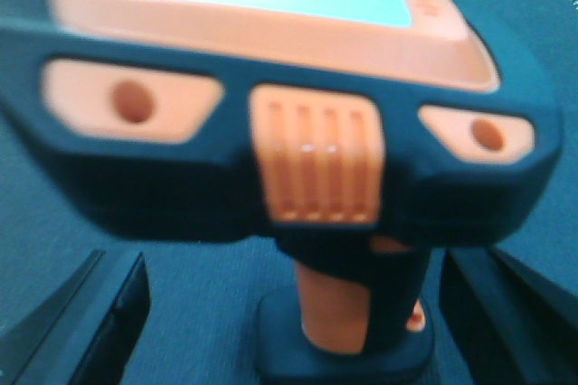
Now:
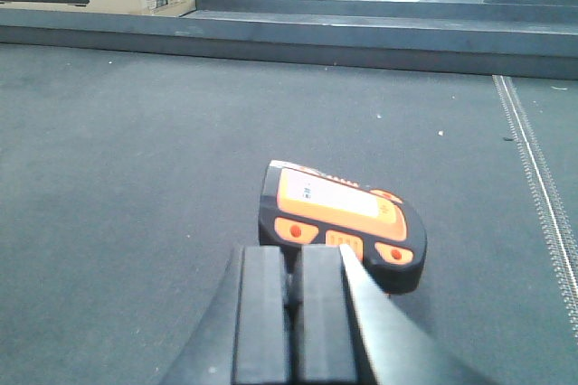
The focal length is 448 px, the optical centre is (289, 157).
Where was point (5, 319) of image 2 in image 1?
out of view
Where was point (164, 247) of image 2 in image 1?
hidden
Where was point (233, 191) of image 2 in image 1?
hidden
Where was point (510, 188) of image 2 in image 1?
[556, 26]
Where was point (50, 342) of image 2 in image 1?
out of view
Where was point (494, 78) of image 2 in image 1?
out of view
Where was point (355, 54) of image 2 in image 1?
out of view
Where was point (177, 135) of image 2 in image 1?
hidden
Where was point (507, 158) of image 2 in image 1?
out of view
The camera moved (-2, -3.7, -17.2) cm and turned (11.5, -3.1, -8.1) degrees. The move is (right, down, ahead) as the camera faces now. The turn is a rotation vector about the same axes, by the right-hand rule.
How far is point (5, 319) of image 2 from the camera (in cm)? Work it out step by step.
Match in image 1: out of view, so can't triangulate
Depth ≈ 40.6 cm
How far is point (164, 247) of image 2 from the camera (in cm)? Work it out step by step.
Match in image 1: hidden, so can't triangulate
Depth ≈ 47.2 cm
